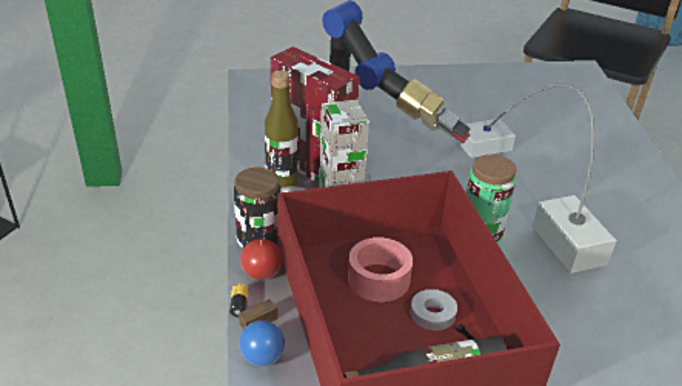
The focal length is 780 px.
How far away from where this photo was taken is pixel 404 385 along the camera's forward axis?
1.00 meters

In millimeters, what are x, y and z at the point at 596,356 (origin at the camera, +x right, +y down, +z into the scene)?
(384, 245, 1174)

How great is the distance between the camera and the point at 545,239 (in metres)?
1.37

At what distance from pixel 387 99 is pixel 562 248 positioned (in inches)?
22.96

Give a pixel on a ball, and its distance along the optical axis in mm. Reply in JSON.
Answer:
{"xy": [262, 343], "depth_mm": 1089}

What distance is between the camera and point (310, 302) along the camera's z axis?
1.10 meters

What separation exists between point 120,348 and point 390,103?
113.2 cm

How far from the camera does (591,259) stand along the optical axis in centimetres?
131.1

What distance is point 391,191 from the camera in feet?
4.33

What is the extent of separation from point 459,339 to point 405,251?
0.561 feet

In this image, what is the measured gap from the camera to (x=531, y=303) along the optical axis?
1088 mm

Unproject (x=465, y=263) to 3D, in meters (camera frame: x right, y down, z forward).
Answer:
(0.208, 0.118, 1.304)

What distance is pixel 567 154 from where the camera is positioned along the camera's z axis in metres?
1.60

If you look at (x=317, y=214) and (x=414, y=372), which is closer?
(x=414, y=372)

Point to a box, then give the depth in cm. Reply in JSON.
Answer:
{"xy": [342, 143], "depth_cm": 131.5}

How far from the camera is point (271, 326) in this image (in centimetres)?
110.9

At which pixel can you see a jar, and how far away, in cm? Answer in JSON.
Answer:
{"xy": [256, 205], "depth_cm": 126.0}

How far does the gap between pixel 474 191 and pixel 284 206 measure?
0.32 metres
